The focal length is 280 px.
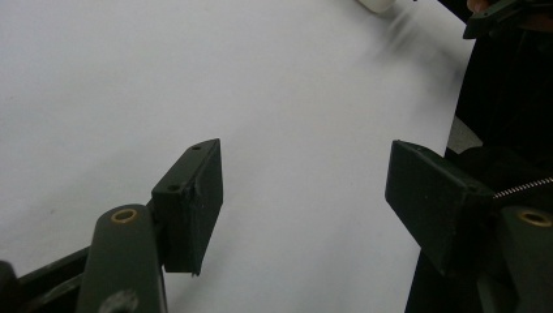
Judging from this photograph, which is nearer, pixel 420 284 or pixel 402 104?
pixel 420 284

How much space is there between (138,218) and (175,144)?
4.21 inches

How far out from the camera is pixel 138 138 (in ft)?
0.532

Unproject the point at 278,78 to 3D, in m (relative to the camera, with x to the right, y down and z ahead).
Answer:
(0.001, -0.064, 0.233)

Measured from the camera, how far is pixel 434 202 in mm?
82

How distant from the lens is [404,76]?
317 millimetres

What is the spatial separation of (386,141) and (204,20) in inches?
7.33

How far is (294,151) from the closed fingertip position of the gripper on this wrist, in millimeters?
92

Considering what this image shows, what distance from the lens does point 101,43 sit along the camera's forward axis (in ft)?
0.595

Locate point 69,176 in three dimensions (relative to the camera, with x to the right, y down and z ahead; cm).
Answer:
(-10.2, 1.0, 13.9)

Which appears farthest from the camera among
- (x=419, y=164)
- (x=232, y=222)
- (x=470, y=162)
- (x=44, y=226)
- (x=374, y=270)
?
(x=470, y=162)

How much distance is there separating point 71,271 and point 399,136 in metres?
0.260

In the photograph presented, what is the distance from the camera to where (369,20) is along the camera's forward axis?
34.7 cm

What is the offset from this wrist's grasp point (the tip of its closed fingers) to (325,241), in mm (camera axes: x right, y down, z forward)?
(21, 52, 68)

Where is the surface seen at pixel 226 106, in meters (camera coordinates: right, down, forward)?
(-0.035, -0.035, 0.198)

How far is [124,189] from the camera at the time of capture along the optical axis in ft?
0.480

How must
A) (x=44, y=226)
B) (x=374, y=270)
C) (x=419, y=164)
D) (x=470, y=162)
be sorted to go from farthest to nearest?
1. (x=470, y=162)
2. (x=374, y=270)
3. (x=44, y=226)
4. (x=419, y=164)

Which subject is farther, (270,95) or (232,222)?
(270,95)

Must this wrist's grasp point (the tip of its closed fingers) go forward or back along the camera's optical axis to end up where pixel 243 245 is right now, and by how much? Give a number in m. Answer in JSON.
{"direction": "forward", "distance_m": 0.046}

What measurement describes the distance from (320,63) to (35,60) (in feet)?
0.687

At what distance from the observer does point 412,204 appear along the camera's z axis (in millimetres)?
93

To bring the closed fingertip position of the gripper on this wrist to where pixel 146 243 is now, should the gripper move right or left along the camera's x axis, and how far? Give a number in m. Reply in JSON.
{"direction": "left", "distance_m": 0.038}

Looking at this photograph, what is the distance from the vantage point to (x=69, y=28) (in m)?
0.177

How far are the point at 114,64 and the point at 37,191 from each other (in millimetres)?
89

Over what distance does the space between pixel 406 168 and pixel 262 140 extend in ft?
0.376

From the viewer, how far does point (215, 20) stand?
23.6 cm
